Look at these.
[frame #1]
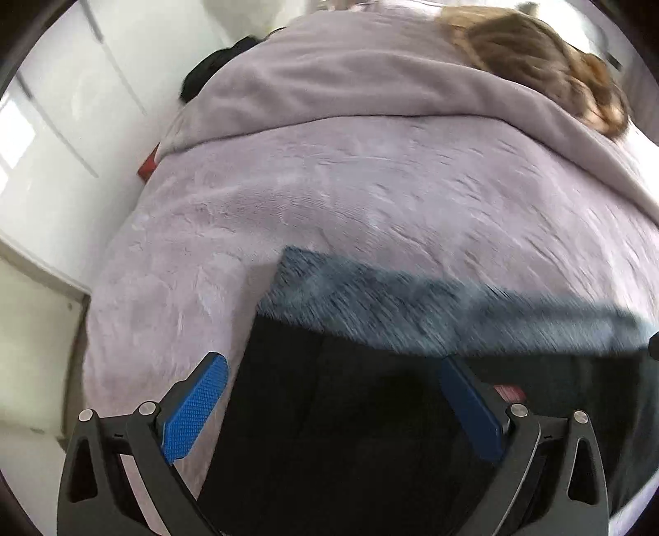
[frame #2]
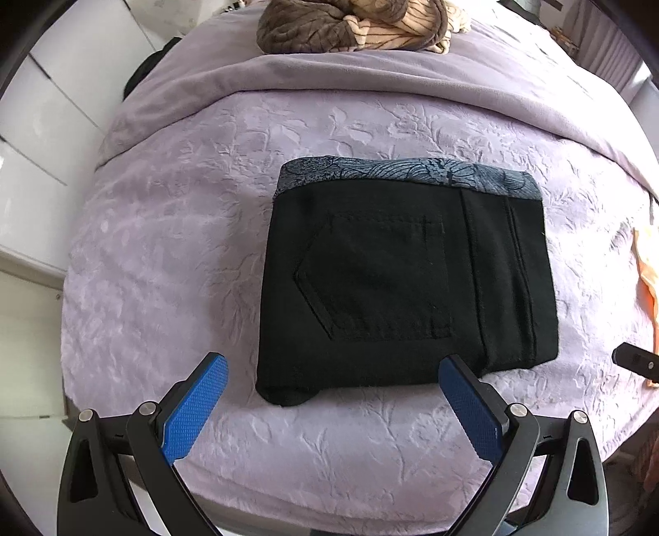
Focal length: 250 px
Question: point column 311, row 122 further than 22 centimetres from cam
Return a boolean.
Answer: True

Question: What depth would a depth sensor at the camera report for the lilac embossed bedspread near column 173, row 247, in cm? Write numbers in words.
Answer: Twenty-seven centimetres.

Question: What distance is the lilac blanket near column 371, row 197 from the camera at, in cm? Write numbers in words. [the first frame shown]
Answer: Nineteen centimetres.

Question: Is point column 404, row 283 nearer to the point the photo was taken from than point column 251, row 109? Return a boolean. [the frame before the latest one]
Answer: True

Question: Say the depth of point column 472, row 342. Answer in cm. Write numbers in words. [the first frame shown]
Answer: Eleven centimetres.

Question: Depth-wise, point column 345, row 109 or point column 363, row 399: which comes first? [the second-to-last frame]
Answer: Point column 363, row 399.

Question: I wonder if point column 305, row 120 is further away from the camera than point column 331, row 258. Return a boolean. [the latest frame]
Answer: True

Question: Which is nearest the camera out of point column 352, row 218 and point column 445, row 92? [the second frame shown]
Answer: Point column 352, row 218.

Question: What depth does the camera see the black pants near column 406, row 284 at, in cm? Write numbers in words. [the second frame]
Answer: Eighteen centimetres.

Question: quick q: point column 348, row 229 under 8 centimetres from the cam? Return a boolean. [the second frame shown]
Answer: False

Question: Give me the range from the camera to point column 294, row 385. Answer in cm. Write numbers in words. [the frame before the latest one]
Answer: Twelve centimetres.

